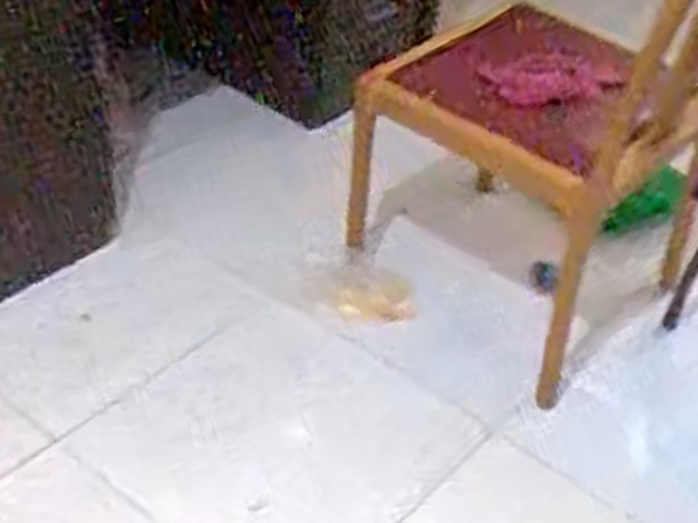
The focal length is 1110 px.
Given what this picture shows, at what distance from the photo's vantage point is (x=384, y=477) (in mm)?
1962

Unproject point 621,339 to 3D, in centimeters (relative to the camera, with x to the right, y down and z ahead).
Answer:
(49.0, 14.1, 197.6)

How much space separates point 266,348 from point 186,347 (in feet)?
0.449

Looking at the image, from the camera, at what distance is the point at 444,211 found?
1.945 metres

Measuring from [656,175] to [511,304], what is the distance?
0.338 meters

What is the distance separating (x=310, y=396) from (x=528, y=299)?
412 mm

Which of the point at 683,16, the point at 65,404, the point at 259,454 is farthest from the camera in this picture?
the point at 259,454

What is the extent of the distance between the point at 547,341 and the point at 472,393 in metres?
0.175

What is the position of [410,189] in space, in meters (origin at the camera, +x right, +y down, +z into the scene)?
(0.109, -0.127, 1.953)

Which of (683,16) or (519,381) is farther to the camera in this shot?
(519,381)

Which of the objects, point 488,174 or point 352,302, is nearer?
point 488,174

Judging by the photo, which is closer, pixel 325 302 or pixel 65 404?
pixel 65 404

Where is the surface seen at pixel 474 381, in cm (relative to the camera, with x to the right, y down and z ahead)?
(22.0, 21.0, 194.7)

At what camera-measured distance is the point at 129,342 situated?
71.83 inches

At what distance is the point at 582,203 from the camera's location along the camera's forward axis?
1.639 metres

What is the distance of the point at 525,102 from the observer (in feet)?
5.586

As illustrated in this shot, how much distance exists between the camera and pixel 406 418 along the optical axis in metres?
1.969

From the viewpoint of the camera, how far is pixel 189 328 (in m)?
1.855

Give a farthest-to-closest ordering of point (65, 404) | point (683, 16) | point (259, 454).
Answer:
1. point (259, 454)
2. point (65, 404)
3. point (683, 16)

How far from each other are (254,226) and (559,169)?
539 millimetres

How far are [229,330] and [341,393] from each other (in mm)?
238

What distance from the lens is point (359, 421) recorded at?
1.936 metres

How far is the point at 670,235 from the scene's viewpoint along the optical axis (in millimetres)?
1894
